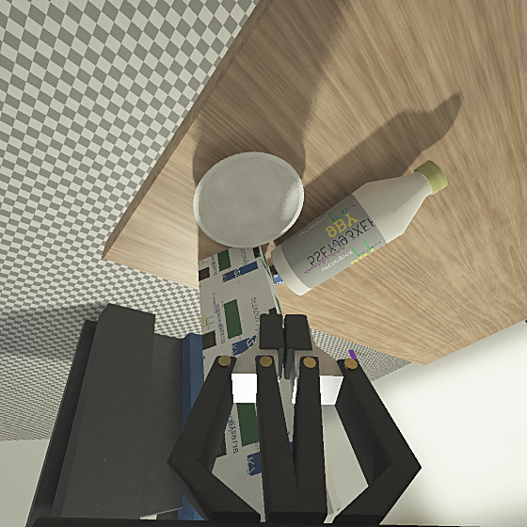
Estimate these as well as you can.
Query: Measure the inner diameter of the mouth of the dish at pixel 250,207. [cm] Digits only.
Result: 10
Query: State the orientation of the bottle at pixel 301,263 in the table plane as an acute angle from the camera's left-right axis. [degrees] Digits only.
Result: 38
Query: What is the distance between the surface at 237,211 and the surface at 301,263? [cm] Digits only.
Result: 8
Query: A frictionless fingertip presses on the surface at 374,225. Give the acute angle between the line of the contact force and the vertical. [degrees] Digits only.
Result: 34
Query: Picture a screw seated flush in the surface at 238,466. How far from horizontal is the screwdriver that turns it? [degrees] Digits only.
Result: 0
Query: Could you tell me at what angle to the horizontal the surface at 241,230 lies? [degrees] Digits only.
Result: 40
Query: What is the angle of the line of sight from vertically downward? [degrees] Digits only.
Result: 48
